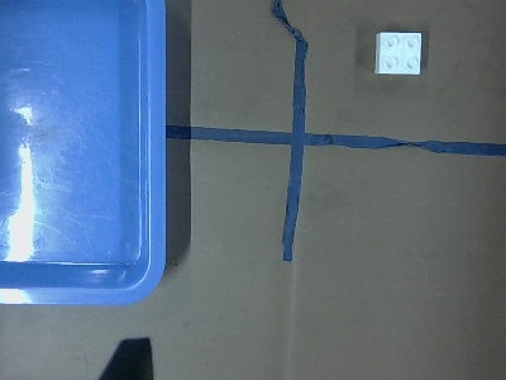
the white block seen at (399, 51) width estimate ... 1.3 inches
